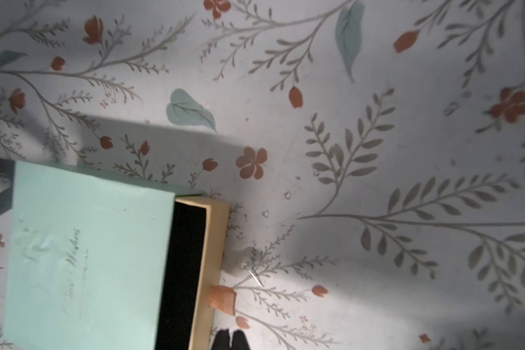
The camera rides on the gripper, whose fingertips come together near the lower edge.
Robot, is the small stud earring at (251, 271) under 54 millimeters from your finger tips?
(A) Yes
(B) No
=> (A)
